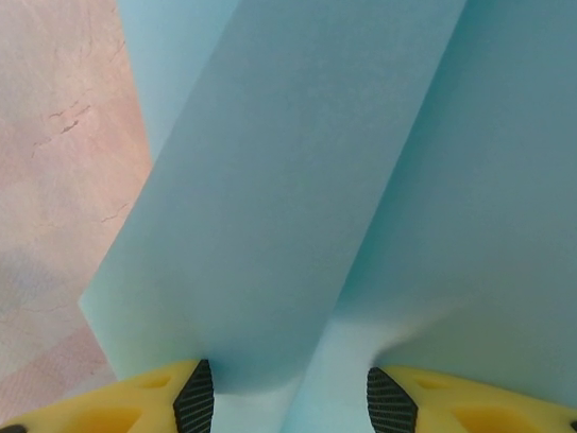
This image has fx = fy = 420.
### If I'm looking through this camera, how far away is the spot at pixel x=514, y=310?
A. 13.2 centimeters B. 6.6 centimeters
B. 6.6 centimeters

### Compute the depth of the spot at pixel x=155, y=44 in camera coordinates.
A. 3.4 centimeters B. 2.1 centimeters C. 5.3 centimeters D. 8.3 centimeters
D. 8.3 centimeters

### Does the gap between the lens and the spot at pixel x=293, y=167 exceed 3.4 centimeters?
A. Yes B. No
A. Yes

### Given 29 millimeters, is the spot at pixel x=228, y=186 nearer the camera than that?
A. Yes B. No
B. No

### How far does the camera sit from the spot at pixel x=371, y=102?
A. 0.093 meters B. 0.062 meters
B. 0.062 meters

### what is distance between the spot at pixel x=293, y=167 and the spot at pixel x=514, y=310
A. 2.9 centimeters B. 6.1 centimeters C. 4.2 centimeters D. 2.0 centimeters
C. 4.2 centimeters

